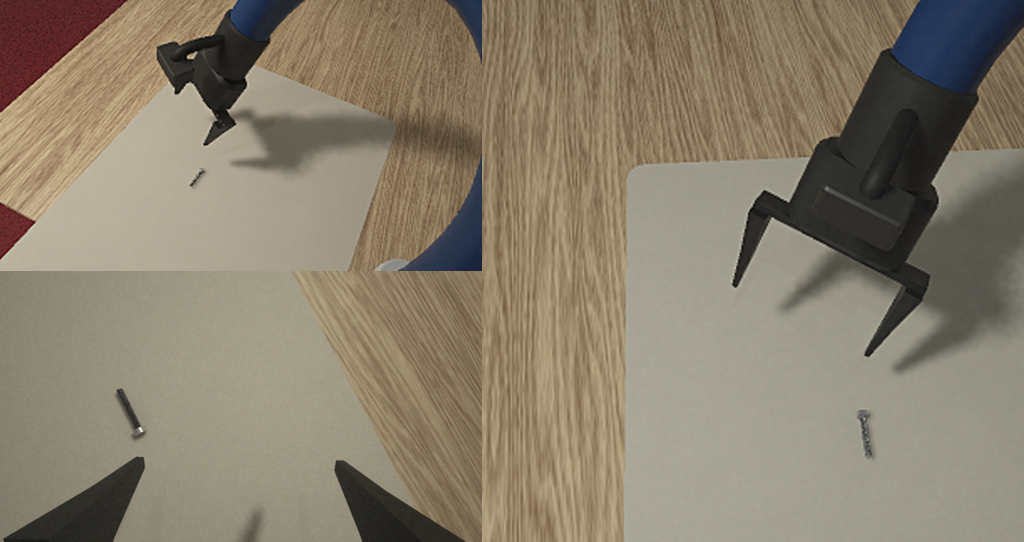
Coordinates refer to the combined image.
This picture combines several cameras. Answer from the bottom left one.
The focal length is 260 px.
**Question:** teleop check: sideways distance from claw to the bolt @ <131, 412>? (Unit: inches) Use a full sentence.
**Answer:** With respect to the gripper tips, the lateral displacement of the bolt @ <131, 412> is 3.1 in left.

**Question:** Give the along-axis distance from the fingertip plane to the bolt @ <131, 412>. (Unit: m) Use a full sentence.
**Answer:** Measured along the approach axis, the fingertips are short of the bolt @ <131, 412> by 0.056 m.

